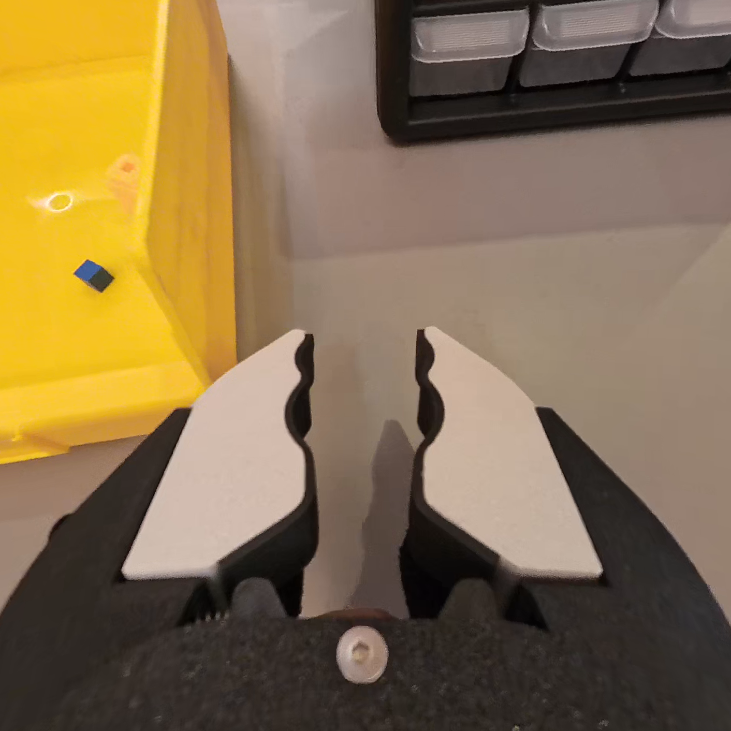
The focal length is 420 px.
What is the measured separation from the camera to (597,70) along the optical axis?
0.223 meters

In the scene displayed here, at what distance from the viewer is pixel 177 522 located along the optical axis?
0.069m

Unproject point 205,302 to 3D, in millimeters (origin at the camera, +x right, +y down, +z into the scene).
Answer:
(-54, -22, 141)

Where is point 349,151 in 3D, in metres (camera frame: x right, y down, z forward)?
(-0.010, -0.127, 0.246)

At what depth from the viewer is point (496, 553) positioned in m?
0.064

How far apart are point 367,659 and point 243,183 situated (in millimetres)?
245

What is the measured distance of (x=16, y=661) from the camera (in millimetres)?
52

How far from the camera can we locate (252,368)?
10.6cm

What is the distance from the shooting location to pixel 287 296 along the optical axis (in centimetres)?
20.7

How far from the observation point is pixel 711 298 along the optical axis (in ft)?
0.636

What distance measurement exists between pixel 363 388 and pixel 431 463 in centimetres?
10.7

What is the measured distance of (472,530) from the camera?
6.7 cm

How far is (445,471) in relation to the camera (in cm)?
7.7

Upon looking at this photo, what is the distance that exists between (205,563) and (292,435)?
29 millimetres

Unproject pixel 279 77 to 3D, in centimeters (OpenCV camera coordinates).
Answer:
(-5.7, -19.1, 27.6)

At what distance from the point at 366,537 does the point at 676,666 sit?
119mm
